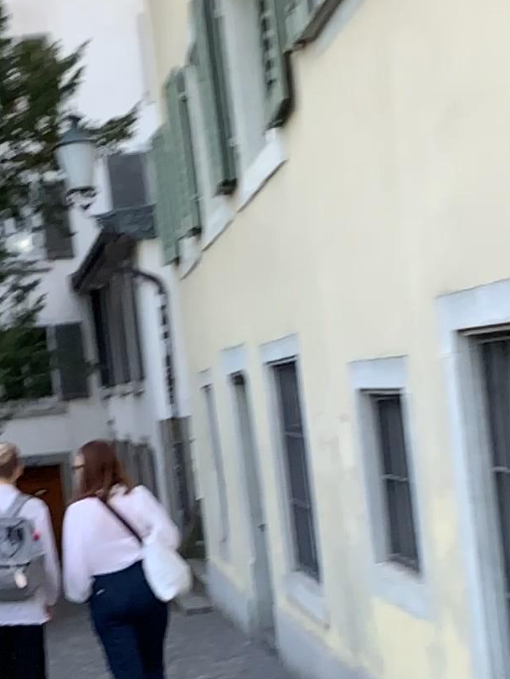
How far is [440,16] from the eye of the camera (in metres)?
4.25

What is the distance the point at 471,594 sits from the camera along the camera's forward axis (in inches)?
175

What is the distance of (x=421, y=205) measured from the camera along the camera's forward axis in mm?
4563

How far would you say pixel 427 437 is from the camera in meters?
4.84

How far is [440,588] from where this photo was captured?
4.82 m

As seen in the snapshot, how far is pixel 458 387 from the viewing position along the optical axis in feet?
14.7

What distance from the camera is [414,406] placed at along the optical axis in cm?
498
